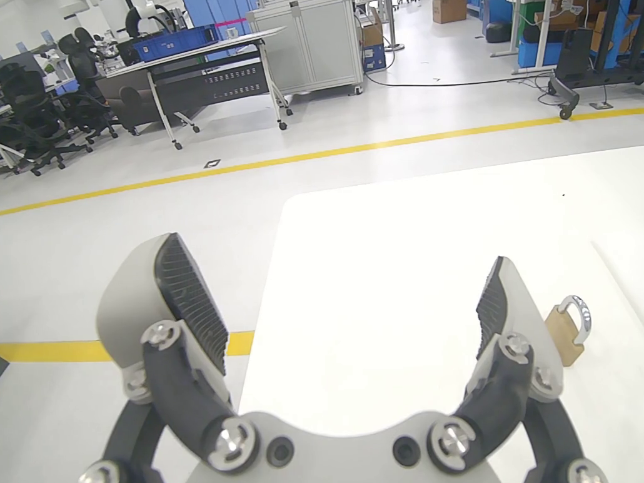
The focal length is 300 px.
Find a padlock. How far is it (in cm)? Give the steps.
Pixel: (569, 340)
Edges: (560, 302), (582, 351)
Apparent size = √((582 - 560)² + (351 - 302)²) = 54 px
Actual size ≈ 4.6 cm
Distance = focal length × actual size / apparent size = 300 × 4.6 / 54 = 25.6 cm
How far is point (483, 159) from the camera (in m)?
1.784
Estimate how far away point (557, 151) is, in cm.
169.4
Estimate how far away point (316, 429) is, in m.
0.264
